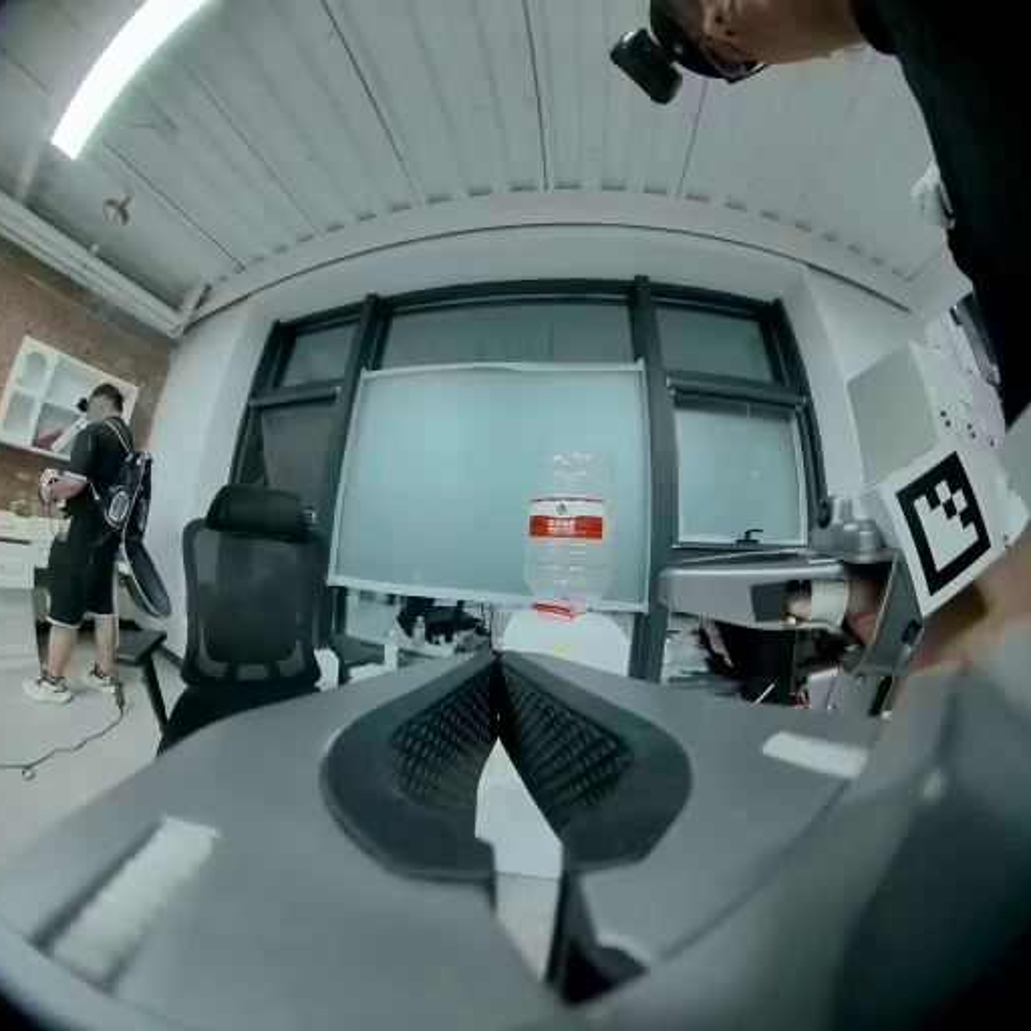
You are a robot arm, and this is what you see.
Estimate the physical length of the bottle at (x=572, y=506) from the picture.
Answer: 39.7 cm
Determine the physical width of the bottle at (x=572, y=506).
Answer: 20.5 cm
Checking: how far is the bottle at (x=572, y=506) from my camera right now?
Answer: 71.7 cm
